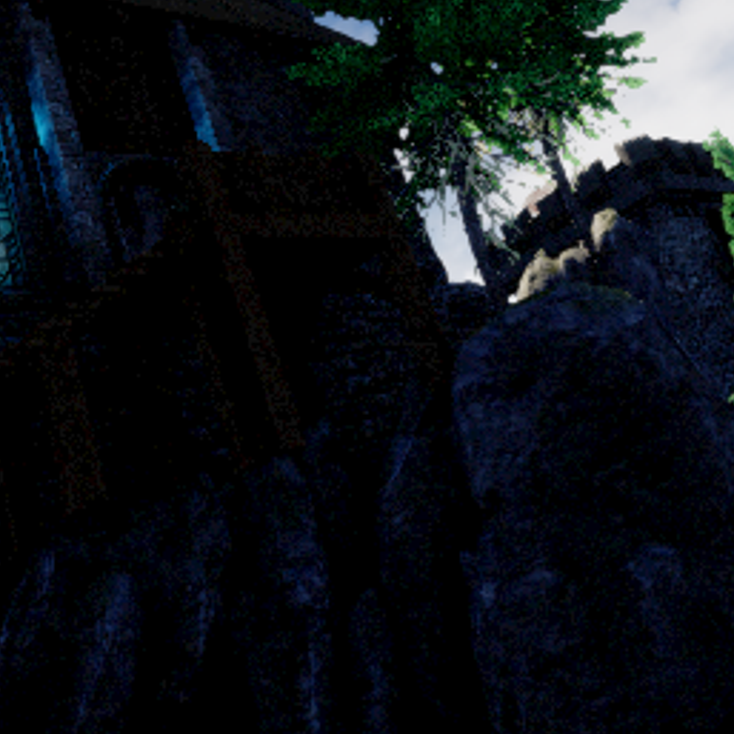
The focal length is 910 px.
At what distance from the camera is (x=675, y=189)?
4286 cm

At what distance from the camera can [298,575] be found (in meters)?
11.7

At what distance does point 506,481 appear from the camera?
1208 cm

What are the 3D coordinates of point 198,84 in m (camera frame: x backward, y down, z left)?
(-15.90, -5.13, 3.05)

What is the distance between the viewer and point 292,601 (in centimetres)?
1165

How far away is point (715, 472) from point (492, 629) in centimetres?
366

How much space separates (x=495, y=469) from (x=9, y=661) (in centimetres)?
589

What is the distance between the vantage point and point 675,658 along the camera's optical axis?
1176 centimetres

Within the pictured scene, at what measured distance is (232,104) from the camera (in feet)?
55.5

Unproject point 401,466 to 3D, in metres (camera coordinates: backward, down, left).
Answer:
(-12.73, 1.24, -0.47)

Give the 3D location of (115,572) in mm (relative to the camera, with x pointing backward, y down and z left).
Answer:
(-10254, 2064, 2642)

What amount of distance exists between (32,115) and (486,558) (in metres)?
9.40

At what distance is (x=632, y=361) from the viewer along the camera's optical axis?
1239cm

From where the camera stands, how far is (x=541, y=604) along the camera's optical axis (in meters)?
11.9

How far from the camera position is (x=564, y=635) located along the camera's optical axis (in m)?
12.0
